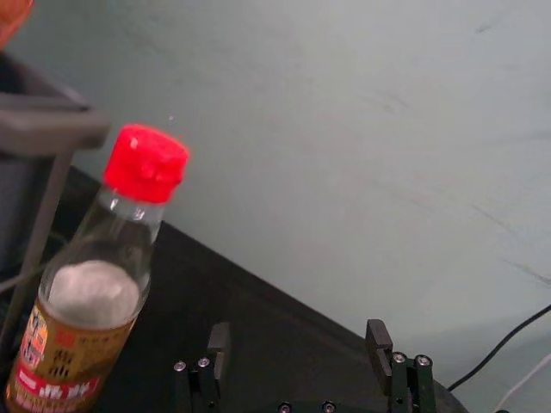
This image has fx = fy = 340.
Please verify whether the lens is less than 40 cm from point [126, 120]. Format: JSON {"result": false}
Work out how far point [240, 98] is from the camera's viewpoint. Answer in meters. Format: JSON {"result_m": 0.656}
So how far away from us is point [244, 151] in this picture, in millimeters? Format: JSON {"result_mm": 683}
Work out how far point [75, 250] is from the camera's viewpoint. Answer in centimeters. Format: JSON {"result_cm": 14.9}
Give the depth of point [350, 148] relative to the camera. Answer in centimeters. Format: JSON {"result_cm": 64.8}
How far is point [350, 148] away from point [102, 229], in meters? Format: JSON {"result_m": 0.562}
